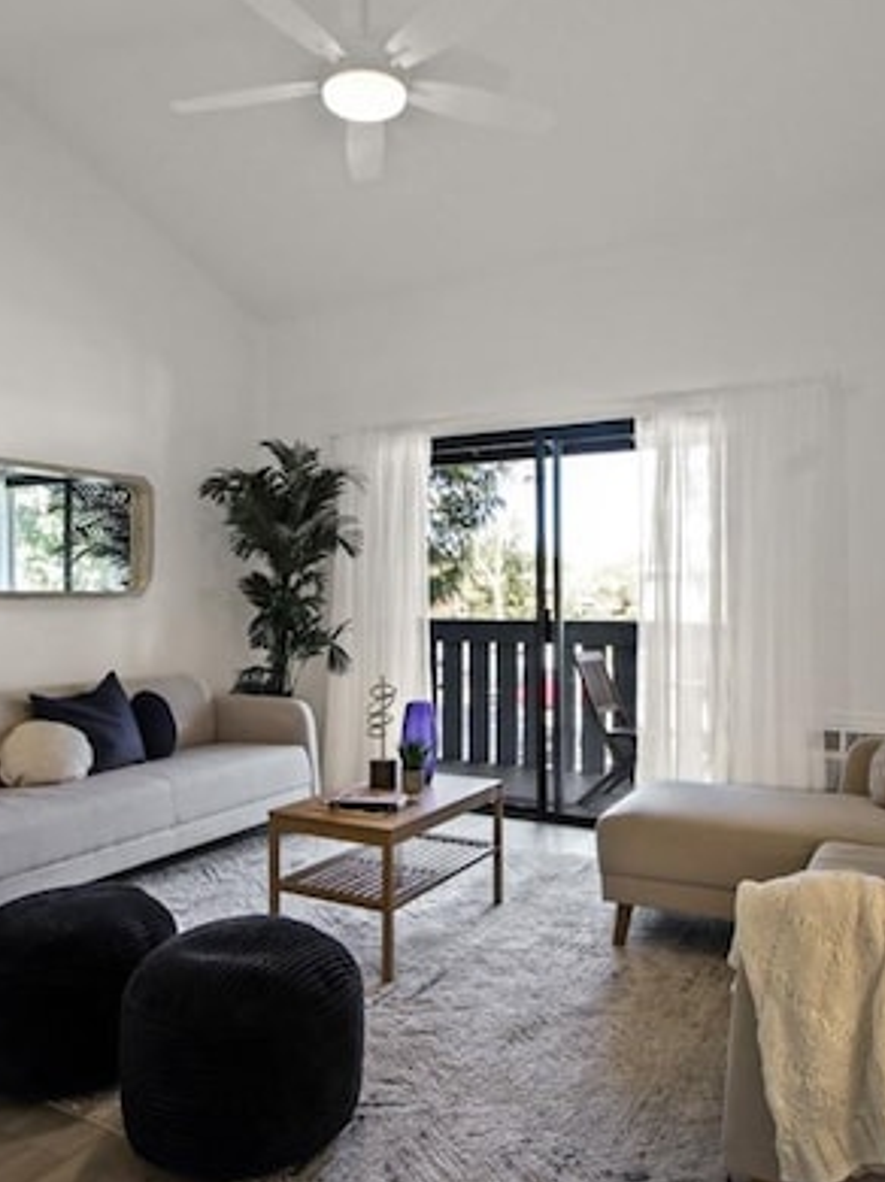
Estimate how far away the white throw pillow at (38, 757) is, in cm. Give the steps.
Opposite edges: (0, 753), (93, 753)
True size ≈ 37.8 cm
Apparent size = 93 - 0 = 93 px
Focal length ≈ 910 px
Depth = focal length × true size / apparent size = 910 × 37.8 / 93 = 369.9 cm
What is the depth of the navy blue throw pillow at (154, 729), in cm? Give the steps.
Opposite edges: (144, 688), (164, 759)
True size ≈ 33.1 cm
Apparent size = √((164 - 144)² + (759 - 688)²) = 74 px
Depth = focal length × true size / apparent size = 910 × 33.1 / 74 = 407.0 cm
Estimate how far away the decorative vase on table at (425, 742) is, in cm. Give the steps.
Opposite edges: (424, 699), (424, 782)
True size ≈ 31.3 cm
Apparent size = 782 - 699 = 83 px
Depth = focal length × true size / apparent size = 910 × 31.3 / 83 = 343.2 cm
